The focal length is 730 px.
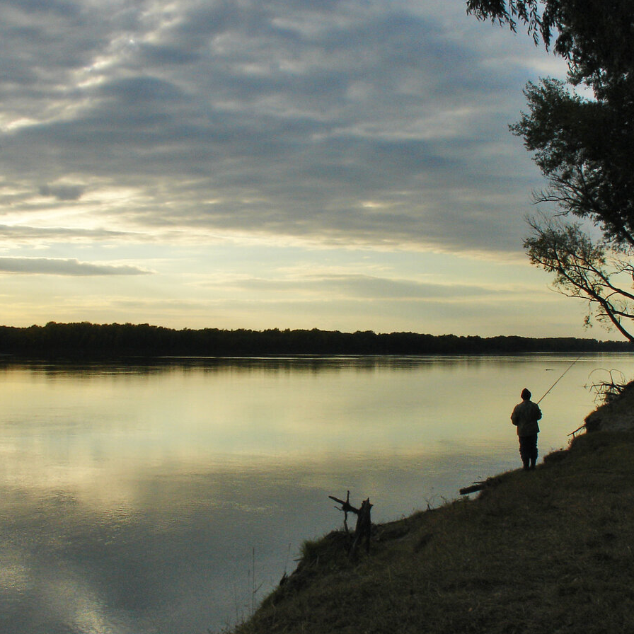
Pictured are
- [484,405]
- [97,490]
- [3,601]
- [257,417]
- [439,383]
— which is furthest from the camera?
[439,383]

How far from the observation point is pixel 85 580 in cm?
996

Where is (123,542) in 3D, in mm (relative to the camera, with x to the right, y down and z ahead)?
(-3213, 3744, 11811)

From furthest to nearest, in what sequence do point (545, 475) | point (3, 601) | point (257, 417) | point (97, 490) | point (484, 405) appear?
point (484, 405), point (257, 417), point (97, 490), point (545, 475), point (3, 601)

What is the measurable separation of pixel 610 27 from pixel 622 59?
434mm

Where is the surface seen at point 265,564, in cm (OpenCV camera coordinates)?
(-77, 372, 1076)

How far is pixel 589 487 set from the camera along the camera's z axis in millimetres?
10676

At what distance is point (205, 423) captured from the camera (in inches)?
1077

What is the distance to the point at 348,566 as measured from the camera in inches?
360

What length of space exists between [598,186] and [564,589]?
55.1ft

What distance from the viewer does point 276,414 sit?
30666mm

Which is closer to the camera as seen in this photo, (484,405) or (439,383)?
(484,405)

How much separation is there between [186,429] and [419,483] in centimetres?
1168

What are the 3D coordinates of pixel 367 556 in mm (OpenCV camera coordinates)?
(664, 3150, 9444)

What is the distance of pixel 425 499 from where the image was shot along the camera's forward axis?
1476 cm

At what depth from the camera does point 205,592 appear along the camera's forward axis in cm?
954

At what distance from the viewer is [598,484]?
1079 cm

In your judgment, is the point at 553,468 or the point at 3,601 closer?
the point at 3,601

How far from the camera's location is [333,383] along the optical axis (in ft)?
167

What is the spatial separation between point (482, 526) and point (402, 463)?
9967mm

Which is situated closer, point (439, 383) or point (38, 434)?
point (38, 434)

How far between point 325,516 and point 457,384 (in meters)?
38.2

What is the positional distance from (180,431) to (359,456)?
7618 mm
